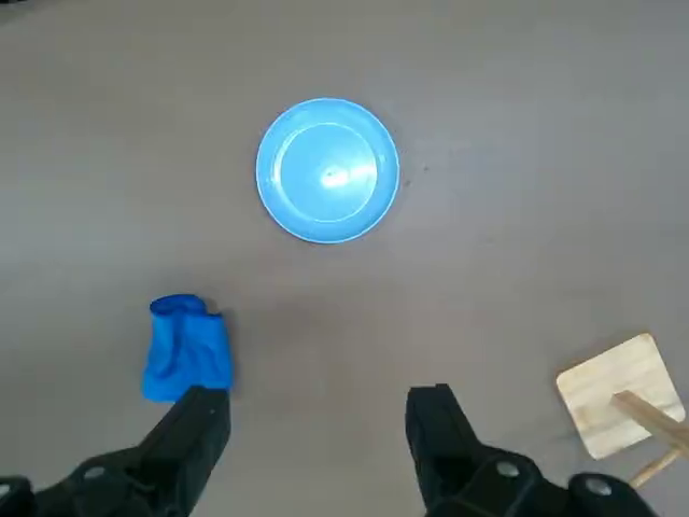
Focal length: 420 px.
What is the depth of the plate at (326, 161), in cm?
57.8
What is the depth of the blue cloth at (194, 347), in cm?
59.8
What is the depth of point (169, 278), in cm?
61.6
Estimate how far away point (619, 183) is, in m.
0.604
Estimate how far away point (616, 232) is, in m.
0.614
